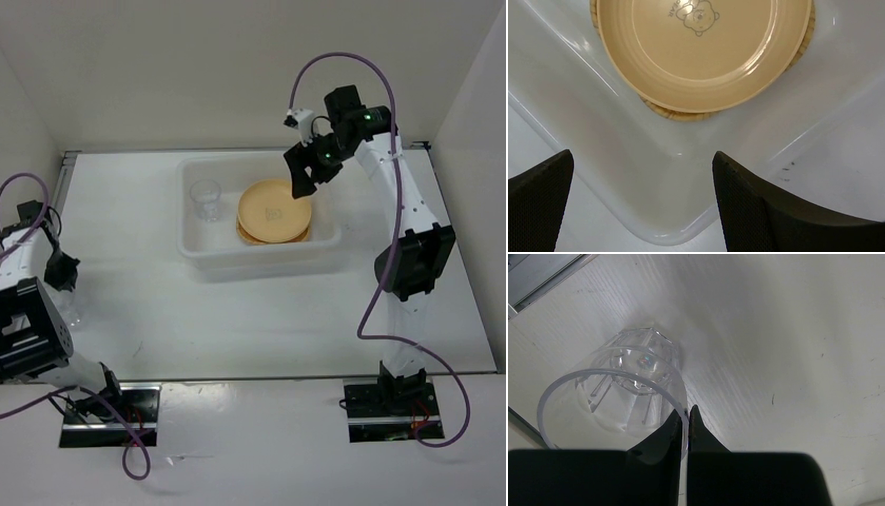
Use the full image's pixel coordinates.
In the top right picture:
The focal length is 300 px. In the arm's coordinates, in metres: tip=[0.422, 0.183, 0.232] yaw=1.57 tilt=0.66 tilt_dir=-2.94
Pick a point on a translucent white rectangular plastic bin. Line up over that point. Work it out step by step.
Translucent white rectangular plastic bin: pixel (548, 75)
Where the gripper would land: (673, 100)
Error right in the image ~ -0.129 m
Error up in the image ~ 0.025 m
Image right, in the arm's axes = (cos(yaw), sin(yaw)) = (cos(1.57), sin(1.57)) = (0.001, 1.000)
Image up, in the arm's axes = (-sin(yaw), cos(yaw)) = (-1.000, 0.001)
Move = error right * image right + error up * image up = -0.129 * (0.001, 1.000) + 0.025 * (-1.000, 0.001) = (-0.025, -0.129) m
Goal = tip + move = (0.422, 0.183) + (-0.025, -0.129) = (0.397, 0.054) m
Distance to move = sqrt((-0.025)**2 + (-0.129)**2) = 0.131 m
Lined up already (within 0.02 m)? 0.131 >= 0.02, so no
